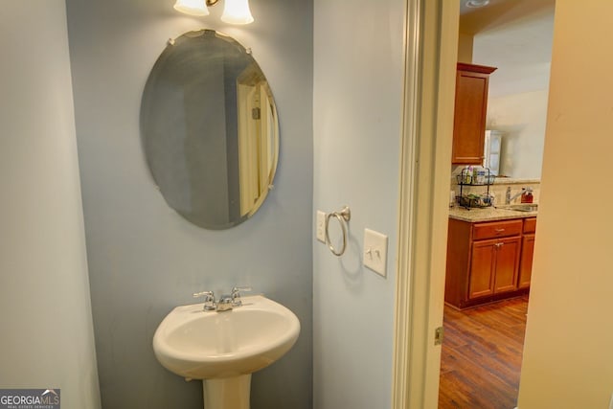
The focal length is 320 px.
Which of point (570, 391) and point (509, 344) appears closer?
point (570, 391)

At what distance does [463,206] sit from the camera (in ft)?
10.9

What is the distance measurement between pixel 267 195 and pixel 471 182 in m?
2.66

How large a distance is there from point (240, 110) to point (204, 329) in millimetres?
920

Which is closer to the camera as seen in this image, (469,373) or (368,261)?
(368,261)

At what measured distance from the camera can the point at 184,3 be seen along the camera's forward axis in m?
1.16

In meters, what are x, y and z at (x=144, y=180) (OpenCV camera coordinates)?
(-0.64, -0.09, 1.28)

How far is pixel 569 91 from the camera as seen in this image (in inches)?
54.1

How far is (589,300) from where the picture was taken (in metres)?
1.33

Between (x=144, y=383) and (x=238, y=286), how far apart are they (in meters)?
0.54

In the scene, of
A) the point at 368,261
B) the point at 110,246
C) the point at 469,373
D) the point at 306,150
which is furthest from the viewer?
the point at 469,373

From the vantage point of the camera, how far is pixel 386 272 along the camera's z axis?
3.14ft

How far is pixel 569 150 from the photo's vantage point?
4.55 ft

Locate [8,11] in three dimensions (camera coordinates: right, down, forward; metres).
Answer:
(-0.66, -0.43, 0.71)

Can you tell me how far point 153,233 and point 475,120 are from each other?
9.24 feet

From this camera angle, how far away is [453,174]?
332 centimetres

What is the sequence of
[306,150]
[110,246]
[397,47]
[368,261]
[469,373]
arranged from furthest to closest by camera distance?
1. [469,373]
2. [306,150]
3. [110,246]
4. [368,261]
5. [397,47]

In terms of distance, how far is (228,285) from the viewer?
1.43m

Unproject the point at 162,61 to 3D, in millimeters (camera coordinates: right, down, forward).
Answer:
(-556, -550, 1244)

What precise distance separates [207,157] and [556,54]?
1.58 m

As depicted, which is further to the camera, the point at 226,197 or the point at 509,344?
the point at 509,344

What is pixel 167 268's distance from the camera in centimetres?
134

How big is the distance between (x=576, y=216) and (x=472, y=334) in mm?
1559
